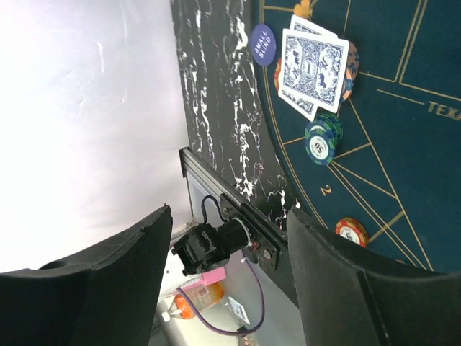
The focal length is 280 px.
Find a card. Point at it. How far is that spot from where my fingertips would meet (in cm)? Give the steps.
Where the fingertips would meet: at (228, 213), depth ~ 14.9 cm
Card: at (314, 59), depth ~ 26.9 cm
Forward = object depth - fingertip depth = 26.9 - 14.9 = 12.0 cm
Right of the fingertips ~ 8.1 cm
Down from the fingertips ~ -13.1 cm
Distance = sqrt(forward**2 + right**2 + down**2) = sqrt(12.0**2 + 8.1**2 + (-13.1)**2) = 19.5 cm
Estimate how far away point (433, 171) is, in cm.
23.1
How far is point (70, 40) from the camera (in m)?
0.525
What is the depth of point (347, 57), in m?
0.236
